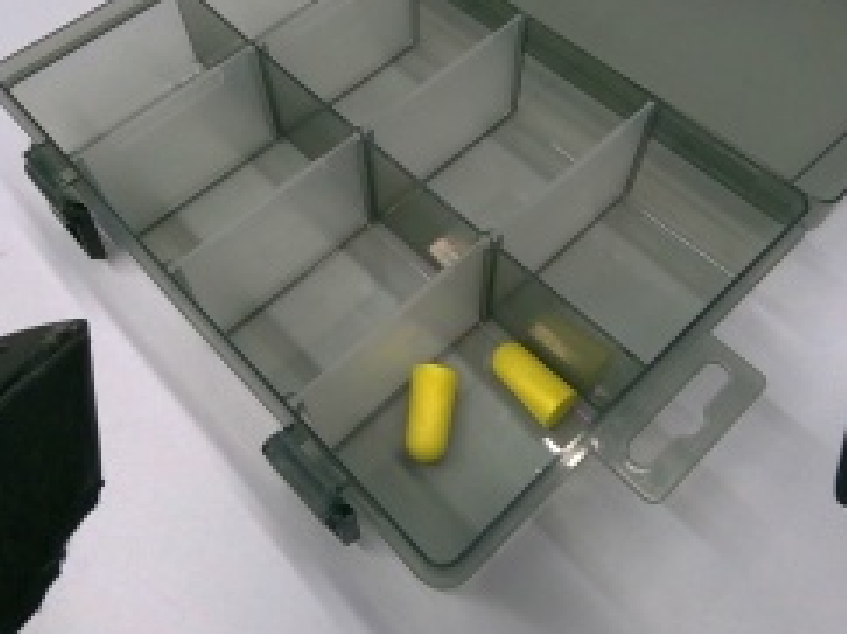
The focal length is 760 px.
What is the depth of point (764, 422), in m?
0.202
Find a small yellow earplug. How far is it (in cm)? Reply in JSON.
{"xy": [547, 397], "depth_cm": 19.5}
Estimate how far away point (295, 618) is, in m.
0.184
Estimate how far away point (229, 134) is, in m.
0.242
